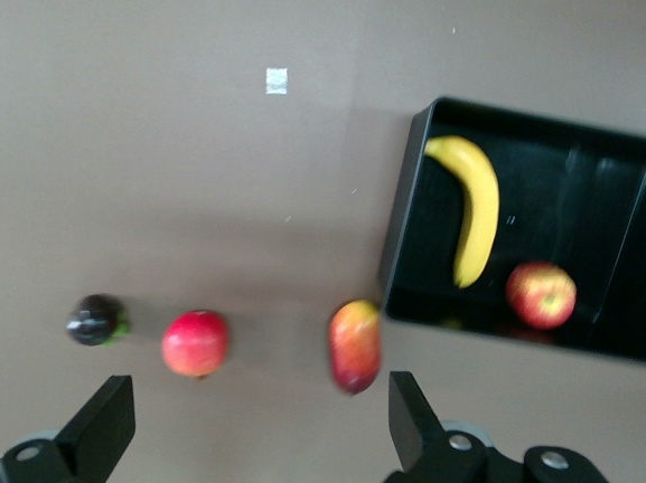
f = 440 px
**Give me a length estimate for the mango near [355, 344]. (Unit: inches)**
Looks like 4.5 in.

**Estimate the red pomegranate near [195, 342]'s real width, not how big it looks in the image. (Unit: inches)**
Something like 3.2 in.

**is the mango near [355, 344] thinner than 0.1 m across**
Yes

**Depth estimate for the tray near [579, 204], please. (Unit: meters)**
Approximately 0.543 m.

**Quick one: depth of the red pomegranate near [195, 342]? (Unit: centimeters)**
Somewhere near 51.4 cm.

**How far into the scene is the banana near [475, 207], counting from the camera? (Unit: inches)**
Somewhere near 20.2 in.

